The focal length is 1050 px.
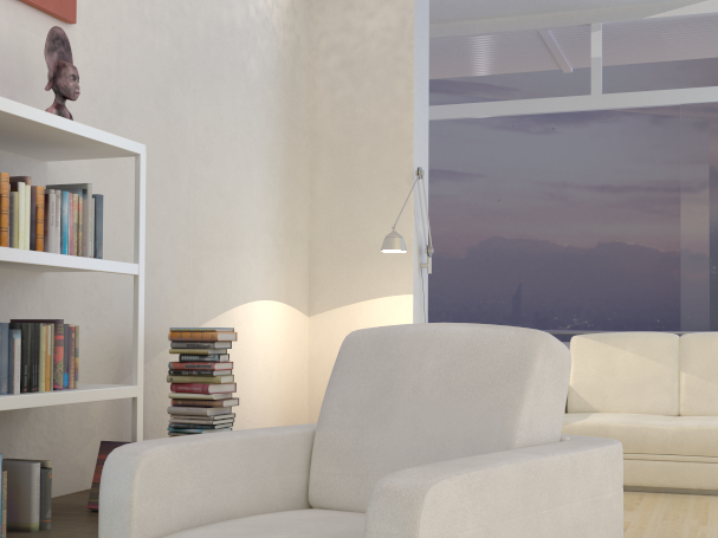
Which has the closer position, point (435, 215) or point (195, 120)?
point (195, 120)

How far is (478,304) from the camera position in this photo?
1389 cm

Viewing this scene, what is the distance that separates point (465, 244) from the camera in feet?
45.5

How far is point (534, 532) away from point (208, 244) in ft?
12.0

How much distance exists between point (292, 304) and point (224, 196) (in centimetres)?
112

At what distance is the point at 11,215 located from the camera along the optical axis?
3.42m

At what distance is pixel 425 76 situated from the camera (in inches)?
274

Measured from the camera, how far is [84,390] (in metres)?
3.65

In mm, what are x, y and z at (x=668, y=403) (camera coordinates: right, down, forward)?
(1795, 781, 6046)

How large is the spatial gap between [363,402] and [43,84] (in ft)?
7.46

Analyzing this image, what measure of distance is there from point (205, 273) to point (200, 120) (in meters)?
0.80

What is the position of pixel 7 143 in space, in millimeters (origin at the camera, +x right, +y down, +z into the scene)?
(-1275, -454, 3830)

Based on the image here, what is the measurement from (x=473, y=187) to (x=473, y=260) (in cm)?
97

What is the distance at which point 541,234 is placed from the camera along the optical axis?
1428 cm

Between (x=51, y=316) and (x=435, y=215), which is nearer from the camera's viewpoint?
(x=51, y=316)

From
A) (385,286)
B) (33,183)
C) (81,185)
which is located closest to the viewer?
(81,185)

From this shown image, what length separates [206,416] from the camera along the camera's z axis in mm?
4628

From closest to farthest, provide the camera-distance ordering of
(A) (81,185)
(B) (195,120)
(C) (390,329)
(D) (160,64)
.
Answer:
(C) (390,329), (A) (81,185), (D) (160,64), (B) (195,120)

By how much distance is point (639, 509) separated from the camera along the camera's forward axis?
16.4 feet

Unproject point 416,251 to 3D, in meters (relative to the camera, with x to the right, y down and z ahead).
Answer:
(0.37, -0.11, 6.71)

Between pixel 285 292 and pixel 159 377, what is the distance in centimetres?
159

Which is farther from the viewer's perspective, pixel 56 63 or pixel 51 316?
pixel 51 316

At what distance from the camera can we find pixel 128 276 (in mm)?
4788
